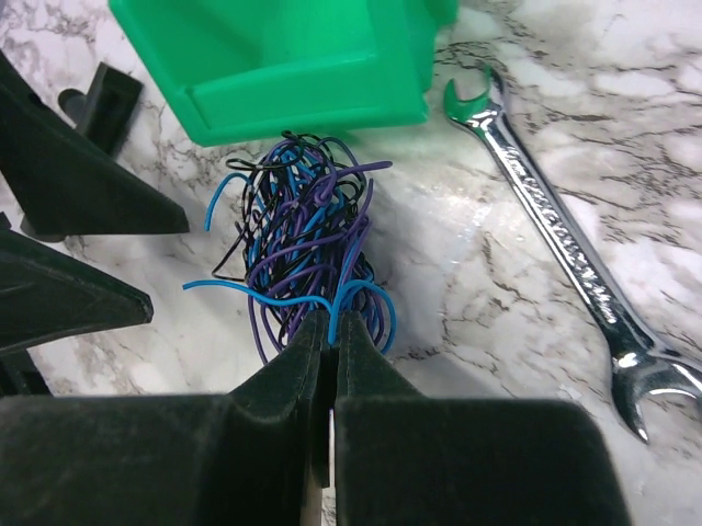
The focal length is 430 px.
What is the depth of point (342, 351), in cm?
10.3
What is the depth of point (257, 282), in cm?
17.1
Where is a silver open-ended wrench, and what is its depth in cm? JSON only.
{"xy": [559, 236], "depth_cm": 15.3}
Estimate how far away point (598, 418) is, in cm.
14.2
